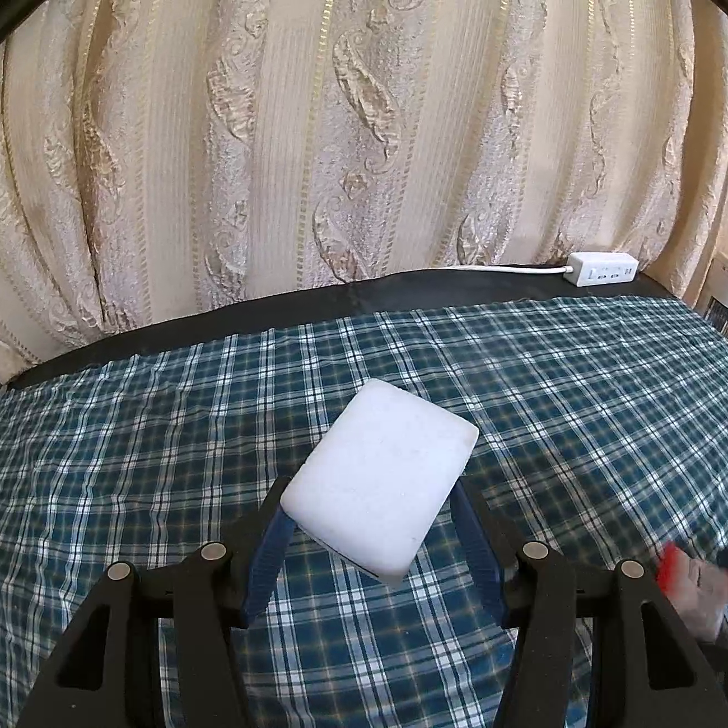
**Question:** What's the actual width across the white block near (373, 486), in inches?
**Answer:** 1.7

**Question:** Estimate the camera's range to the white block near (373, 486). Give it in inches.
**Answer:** 4.0

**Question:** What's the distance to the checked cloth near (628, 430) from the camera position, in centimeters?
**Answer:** 23.1

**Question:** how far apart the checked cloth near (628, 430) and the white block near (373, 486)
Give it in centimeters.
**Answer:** 24.6

